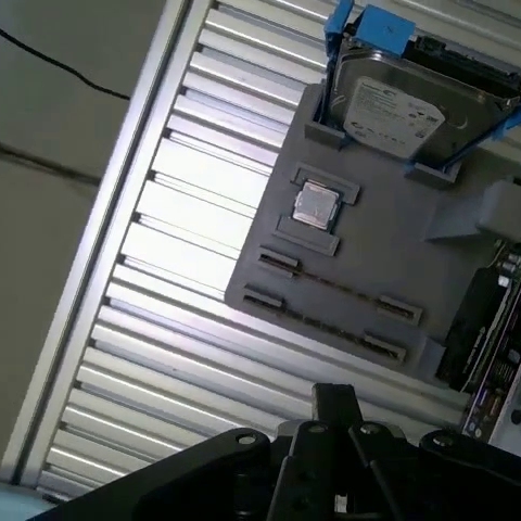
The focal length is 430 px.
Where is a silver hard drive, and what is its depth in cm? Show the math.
Pixel: (418, 110)
Opposite edges: (331, 84), (500, 121)
Size in pixels = sqrt((500 - 331)**2 + (121 - 84)**2) = 173 px
Real size ~ 10.5 cm
Depth = focal length * real size / size in pixels = 430 * 10.5 / 173 = 26.1 cm
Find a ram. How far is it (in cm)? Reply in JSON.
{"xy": [495, 320], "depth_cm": 29.8}
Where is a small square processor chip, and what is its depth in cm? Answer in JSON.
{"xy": [316, 204], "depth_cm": 35.5}
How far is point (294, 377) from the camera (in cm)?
37.9
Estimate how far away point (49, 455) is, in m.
0.377
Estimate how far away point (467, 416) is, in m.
0.372
